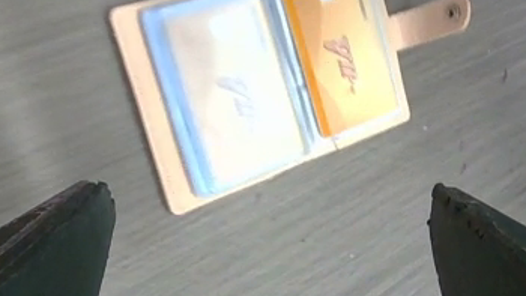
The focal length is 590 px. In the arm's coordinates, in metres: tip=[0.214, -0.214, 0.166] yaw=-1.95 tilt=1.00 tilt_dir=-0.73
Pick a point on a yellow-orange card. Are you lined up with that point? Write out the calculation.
Yellow-orange card: pixel (341, 54)
Going straight down, the gripper lands at: (124, 174)
Error right in the image ≈ 0.119 m
Error up in the image ≈ 0.064 m
Image right, in the arm's axes = (cos(yaw), sin(yaw)) = (cos(-1.95), sin(-1.95)) = (-0.370, -0.929)
Image up, in the arm's axes = (-sin(yaw), cos(yaw)) = (0.929, -0.370)
Move = error right * image right + error up * image up = 0.119 * (-0.370, -0.929) + 0.064 * (0.929, -0.370) = (0.015, -0.134) m
Target = tip + move = (0.214, -0.214) + (0.015, -0.134) = (0.229, -0.348) m
Length of the move = sqrt(0.015^2 + (-0.134)^2) = 0.135 m
Lined up (within 0.02 m)? 0.135 >= 0.02, so no
